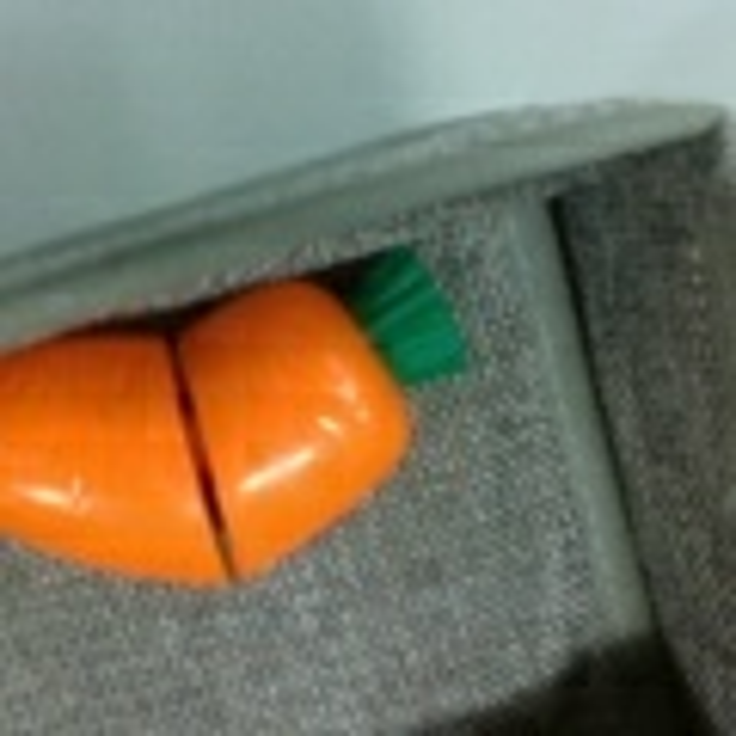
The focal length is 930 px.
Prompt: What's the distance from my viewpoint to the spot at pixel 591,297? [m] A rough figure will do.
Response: I'd say 0.15 m.

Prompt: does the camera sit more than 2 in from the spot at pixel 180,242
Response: yes

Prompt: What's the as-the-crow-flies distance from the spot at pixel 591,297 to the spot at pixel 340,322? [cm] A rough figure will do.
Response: Close to 5 cm.

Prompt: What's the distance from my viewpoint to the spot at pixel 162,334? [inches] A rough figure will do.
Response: 5 in, roughly.

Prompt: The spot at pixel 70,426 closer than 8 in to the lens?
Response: yes

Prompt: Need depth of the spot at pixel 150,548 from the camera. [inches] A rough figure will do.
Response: Its depth is about 5 in.

